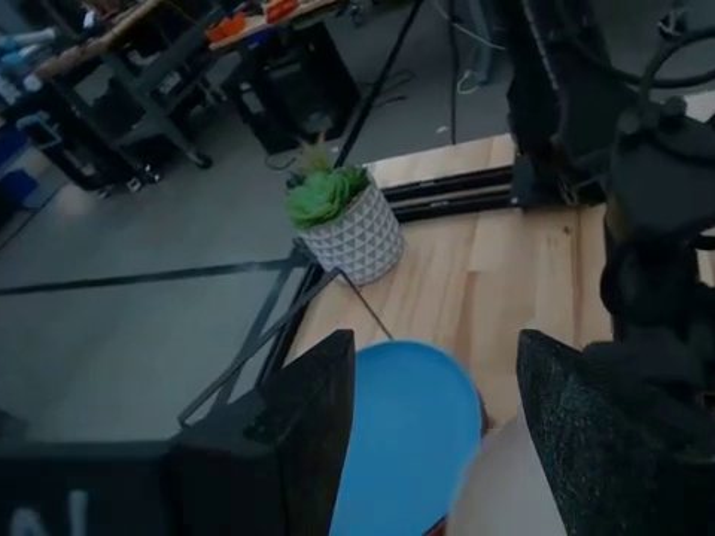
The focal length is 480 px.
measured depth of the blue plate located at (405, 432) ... 45 cm
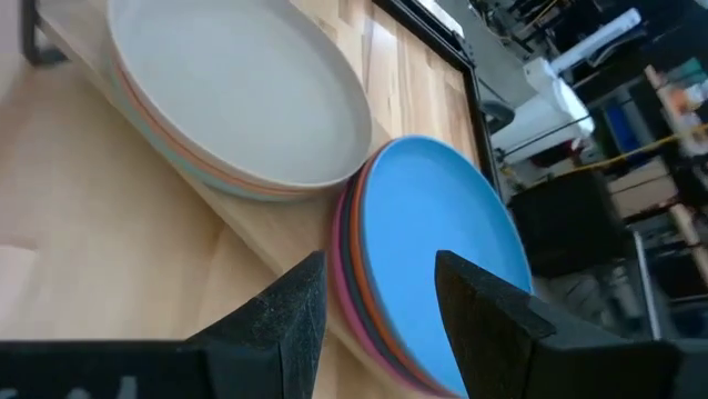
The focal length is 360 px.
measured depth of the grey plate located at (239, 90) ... 26 cm
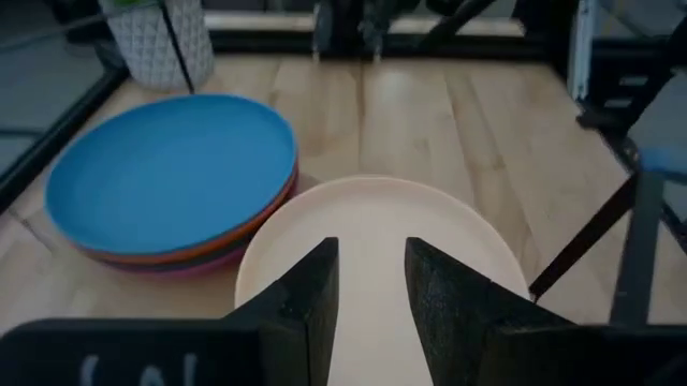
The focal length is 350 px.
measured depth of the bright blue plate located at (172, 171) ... 32 cm
